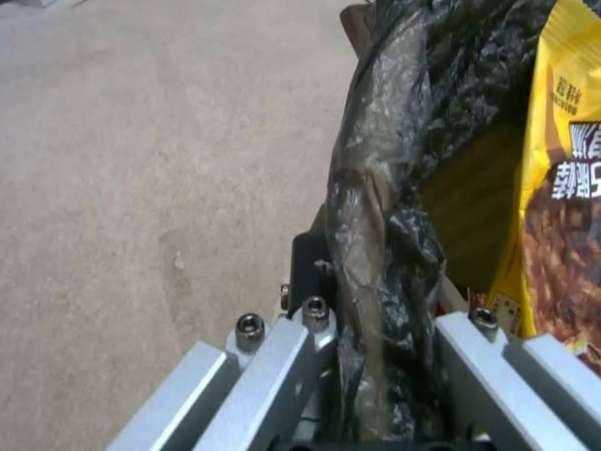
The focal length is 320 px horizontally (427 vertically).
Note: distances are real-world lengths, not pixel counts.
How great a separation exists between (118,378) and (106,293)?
0.360 ft

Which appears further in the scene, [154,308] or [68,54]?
[68,54]

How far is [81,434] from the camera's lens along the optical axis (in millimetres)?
352

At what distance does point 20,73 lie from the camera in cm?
78.6

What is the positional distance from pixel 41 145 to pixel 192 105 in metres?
0.303

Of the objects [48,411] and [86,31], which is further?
[86,31]

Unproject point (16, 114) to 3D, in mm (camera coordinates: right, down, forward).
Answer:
(-614, -180, 693)

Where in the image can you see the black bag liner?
(378,222)

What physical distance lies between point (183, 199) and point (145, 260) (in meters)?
0.115

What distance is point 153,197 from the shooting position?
0.571 meters

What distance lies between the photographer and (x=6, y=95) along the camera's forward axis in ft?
2.393

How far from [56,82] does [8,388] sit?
24.31 inches

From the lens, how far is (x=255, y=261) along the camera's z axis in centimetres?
50.2

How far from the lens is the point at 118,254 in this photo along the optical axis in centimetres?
49.7

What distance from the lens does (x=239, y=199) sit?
1.907ft

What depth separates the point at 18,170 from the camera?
23.33 inches

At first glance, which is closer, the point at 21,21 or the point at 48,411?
the point at 48,411

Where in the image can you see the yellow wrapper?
(569, 176)

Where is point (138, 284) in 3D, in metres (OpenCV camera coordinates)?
(-0.237, 0.065, 0.468)
